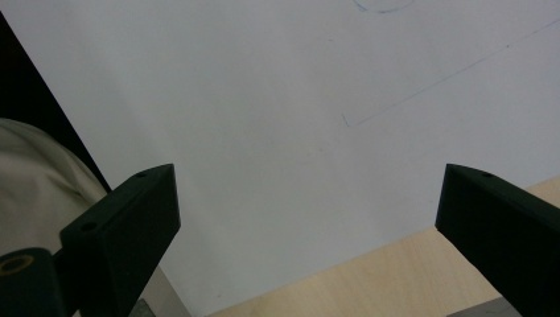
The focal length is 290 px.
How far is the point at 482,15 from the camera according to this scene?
0.255 meters

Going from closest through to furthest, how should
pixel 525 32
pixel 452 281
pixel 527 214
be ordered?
1. pixel 527 214
2. pixel 525 32
3. pixel 452 281

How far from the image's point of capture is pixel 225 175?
30.2 centimetres

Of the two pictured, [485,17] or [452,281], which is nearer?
[485,17]

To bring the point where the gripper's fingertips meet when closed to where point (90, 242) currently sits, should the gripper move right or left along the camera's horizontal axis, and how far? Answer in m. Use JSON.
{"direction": "left", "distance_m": 0.046}

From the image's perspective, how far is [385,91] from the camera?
0.274 m

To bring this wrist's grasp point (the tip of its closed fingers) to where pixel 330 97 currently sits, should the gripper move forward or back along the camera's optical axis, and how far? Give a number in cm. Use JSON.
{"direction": "forward", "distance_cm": 16.7}

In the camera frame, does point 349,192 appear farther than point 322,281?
No

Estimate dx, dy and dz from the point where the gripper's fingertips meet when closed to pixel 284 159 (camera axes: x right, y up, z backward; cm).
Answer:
(-0.4, 0.6, -18.1)

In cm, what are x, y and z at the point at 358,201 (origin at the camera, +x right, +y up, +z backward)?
(8.1, -4.4, -29.5)

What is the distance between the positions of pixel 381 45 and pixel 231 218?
9.00 inches

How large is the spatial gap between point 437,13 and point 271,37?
0.153m

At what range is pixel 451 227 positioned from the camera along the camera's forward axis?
0.090 metres

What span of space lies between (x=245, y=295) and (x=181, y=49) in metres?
0.273

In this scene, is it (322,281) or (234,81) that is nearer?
(234,81)

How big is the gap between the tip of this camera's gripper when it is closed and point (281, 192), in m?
0.190

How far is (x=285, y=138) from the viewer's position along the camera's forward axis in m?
0.290

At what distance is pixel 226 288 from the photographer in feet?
1.069

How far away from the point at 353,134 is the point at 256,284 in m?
0.196

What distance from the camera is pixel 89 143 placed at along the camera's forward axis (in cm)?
30.9

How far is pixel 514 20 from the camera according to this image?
0.253 meters

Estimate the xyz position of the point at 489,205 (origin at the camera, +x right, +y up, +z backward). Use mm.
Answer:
(55, -12, -74)

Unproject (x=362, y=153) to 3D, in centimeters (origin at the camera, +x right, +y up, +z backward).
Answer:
(8.3, 0.4, -28.6)

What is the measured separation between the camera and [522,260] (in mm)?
66

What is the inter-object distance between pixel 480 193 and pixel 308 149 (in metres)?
0.215

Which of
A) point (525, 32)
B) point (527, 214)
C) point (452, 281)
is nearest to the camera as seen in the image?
point (527, 214)

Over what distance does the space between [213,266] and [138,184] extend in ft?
0.892
